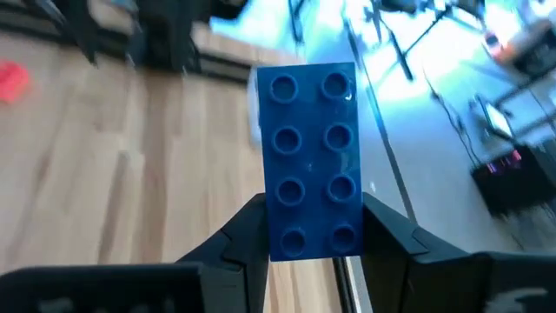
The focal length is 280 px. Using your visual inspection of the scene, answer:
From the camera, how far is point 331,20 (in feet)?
9.960

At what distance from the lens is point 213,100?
0.646 meters

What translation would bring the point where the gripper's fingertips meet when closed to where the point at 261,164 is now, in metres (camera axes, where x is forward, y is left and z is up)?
(0.506, 0.060, 0.002)

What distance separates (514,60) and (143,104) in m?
5.348

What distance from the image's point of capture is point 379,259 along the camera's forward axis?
76mm

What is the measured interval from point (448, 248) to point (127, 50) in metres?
0.674

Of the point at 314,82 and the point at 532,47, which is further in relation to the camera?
the point at 532,47

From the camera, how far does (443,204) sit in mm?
2268

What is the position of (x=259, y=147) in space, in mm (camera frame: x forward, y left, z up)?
(636, 55, 22)

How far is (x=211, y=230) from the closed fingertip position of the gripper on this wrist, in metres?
0.428

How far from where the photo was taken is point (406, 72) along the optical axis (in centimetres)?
317.3

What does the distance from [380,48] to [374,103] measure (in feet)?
3.294

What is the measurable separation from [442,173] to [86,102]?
2658mm

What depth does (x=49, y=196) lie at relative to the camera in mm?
417

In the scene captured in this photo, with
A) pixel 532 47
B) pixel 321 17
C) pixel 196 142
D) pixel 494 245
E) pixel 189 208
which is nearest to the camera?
pixel 189 208

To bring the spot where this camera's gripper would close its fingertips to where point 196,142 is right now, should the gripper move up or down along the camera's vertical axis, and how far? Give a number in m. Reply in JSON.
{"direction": "up", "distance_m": 0.049}

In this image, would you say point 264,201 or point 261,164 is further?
point 261,164

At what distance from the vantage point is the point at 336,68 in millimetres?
91

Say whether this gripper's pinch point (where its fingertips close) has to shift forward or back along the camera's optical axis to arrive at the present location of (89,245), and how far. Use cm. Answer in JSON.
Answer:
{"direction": "forward", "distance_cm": 30.0}

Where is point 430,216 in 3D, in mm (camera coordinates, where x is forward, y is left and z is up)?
(2125, -1113, -453)

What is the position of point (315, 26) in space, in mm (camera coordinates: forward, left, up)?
(2823, -324, 1312)

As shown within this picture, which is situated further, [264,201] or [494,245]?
[494,245]

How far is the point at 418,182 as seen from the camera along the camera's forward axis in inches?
89.14

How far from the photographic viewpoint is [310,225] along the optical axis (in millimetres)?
93

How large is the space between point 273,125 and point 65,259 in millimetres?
450

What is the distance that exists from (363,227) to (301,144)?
3.1cm

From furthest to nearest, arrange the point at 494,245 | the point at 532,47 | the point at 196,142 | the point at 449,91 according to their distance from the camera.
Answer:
the point at 532,47 → the point at 449,91 → the point at 494,245 → the point at 196,142
